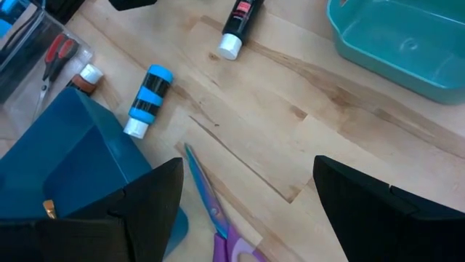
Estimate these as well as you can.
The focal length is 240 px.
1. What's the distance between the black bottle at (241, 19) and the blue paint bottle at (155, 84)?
5 in
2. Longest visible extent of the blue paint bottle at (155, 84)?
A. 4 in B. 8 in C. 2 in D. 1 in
A
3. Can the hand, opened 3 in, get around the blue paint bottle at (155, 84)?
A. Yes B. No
A
